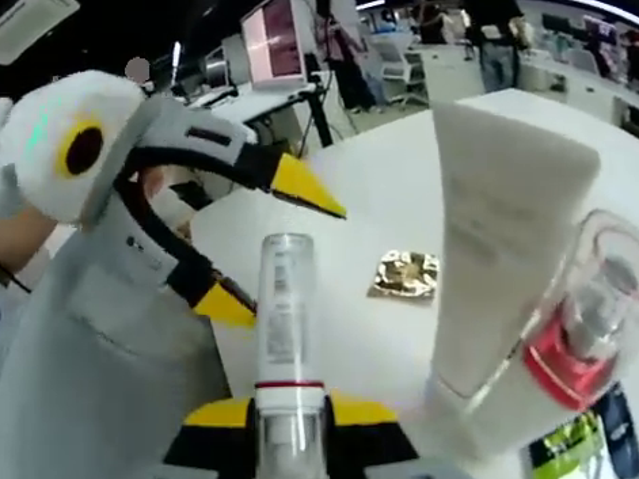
Operator: depth from camera for the white table at (372,197)
Use metres. Return JSON.
Robot: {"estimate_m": 0.398}
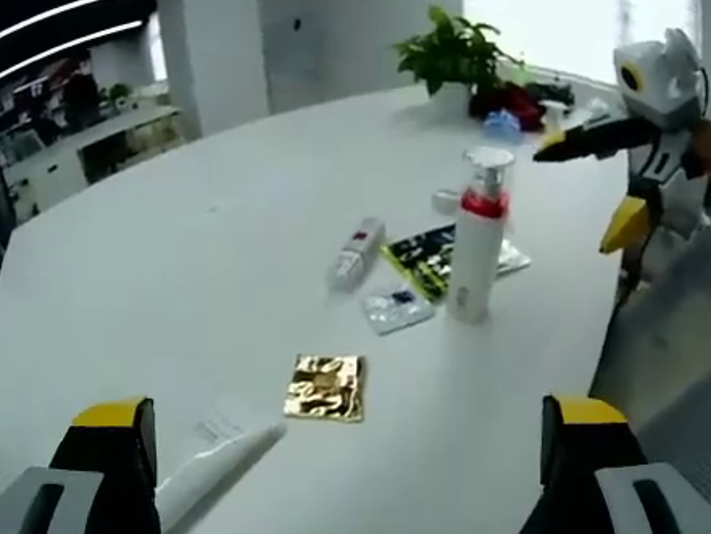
Operator: depth from camera for the white table at (192,262)
Use metres. Return JSON.
Robot: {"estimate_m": 0.436}
